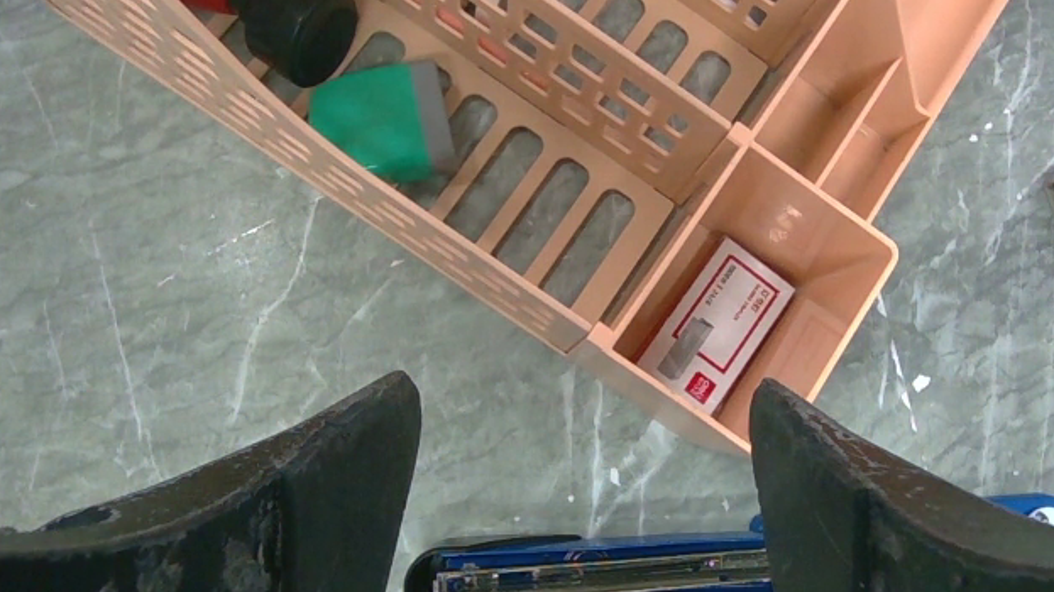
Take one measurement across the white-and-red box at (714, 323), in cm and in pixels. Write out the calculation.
Physical size: about 3.7 cm
Opposite edges: (680, 299), (753, 351)
Size in pixels = sqrt((753 - 680)^2 + (351 - 299)^2) = 90 px
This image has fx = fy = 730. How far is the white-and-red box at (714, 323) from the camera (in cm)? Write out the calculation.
Distance from the camera = focal length * physical size / size in pixels = 730 * 3.7 / 90 = 30.0 cm
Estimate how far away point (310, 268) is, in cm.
29.6
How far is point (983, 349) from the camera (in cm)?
33.5
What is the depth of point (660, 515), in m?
0.304
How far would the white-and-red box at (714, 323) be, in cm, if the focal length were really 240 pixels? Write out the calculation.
Distance from the camera = focal length * physical size / size in pixels = 240 * 3.7 / 90 = 9.9 cm
